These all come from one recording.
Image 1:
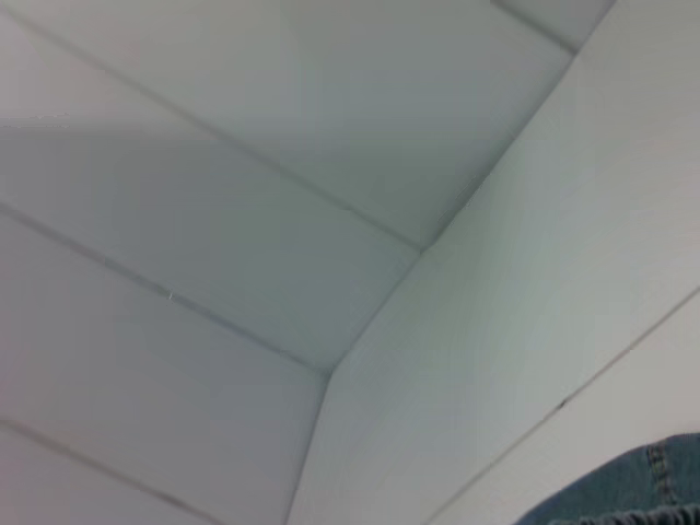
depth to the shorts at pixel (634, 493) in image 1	36.1cm
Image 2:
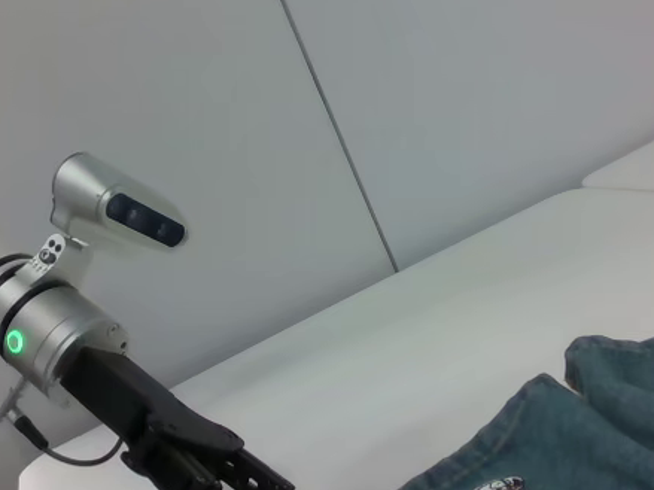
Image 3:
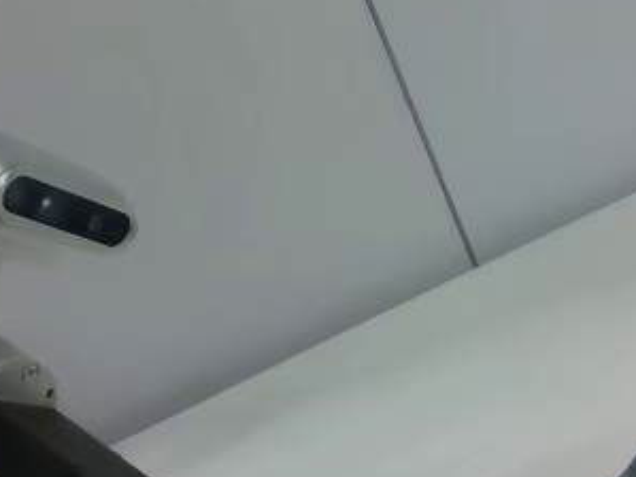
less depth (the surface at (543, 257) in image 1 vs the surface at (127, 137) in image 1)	the surface at (543, 257) in image 1
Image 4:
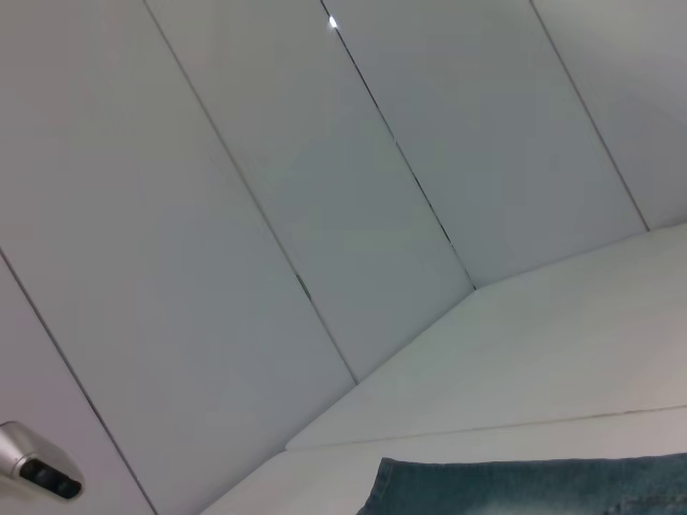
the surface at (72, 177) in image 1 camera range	118.2cm
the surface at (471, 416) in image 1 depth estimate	65.0cm
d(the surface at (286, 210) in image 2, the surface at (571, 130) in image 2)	30.3cm
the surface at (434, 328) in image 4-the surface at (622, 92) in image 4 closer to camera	the surface at (622, 92) in image 4
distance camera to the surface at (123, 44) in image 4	103.1cm
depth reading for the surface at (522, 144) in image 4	114.7cm
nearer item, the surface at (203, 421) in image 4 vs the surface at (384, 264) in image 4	the surface at (203, 421) in image 4
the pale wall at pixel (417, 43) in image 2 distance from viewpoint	87.0cm
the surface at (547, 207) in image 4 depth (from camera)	116.2cm
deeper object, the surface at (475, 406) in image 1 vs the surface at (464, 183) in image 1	the surface at (464, 183) in image 1
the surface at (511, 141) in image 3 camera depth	87.9cm
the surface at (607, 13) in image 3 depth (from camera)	88.2cm
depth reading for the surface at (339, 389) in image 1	122.1cm
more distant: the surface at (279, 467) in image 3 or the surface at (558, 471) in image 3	the surface at (279, 467) in image 3
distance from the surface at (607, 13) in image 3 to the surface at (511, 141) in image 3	10.9cm
